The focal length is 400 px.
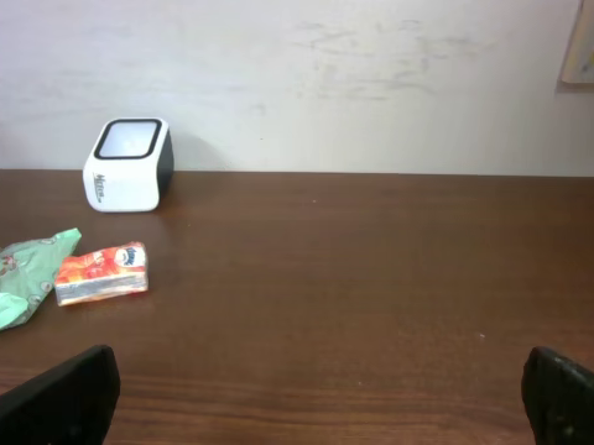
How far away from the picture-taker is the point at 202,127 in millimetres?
609

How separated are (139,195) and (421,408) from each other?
0.403 metres

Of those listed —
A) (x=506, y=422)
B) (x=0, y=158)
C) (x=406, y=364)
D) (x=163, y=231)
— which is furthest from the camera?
(x=0, y=158)

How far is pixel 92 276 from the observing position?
36.4 centimetres

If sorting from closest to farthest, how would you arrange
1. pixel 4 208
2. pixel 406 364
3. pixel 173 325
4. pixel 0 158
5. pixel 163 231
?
pixel 406 364 → pixel 173 325 → pixel 163 231 → pixel 4 208 → pixel 0 158

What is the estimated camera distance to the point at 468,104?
56.6cm

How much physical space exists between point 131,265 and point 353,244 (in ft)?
0.746

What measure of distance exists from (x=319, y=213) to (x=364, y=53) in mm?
229

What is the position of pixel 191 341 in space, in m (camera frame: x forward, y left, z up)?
(0.328, 0.085, -0.096)

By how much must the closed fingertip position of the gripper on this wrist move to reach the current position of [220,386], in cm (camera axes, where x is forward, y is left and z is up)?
(19.6, 5.9, -8.3)

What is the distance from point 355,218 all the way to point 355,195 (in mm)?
66

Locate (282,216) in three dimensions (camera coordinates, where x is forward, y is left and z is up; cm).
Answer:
(50.7, 1.7, 0.7)

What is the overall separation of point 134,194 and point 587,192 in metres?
0.628

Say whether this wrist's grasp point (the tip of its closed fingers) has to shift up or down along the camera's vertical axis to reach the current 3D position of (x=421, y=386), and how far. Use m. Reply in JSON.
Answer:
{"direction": "down", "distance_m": 0.084}

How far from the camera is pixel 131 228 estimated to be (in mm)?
491

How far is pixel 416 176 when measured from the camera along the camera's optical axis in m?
0.616

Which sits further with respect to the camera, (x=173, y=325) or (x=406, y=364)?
(x=173, y=325)

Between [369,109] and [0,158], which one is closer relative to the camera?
[369,109]

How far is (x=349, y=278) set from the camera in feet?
1.295

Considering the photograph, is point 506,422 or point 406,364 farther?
point 406,364

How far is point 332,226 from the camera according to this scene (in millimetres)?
483

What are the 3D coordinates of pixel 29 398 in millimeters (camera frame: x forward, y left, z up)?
(71, 46, -30)

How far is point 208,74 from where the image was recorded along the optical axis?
56.8 centimetres

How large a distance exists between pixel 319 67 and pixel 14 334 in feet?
1.507

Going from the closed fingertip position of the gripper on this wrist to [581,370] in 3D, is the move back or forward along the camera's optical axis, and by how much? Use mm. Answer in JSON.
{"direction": "back", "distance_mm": 19}

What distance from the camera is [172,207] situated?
21.07 inches

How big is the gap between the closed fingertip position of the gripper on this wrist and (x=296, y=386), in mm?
211
